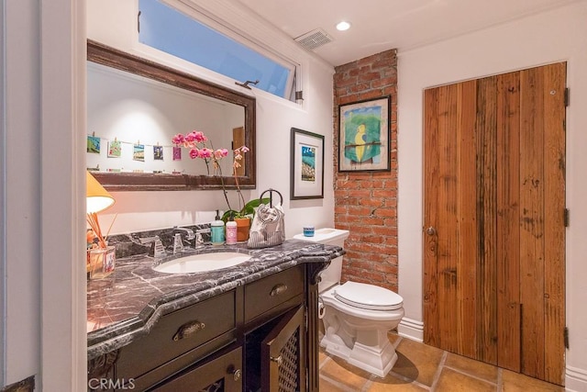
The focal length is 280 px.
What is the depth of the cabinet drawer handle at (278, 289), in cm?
118.8
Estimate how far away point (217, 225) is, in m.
1.519
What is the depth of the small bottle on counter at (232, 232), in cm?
152.3
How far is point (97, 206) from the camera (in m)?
1.015
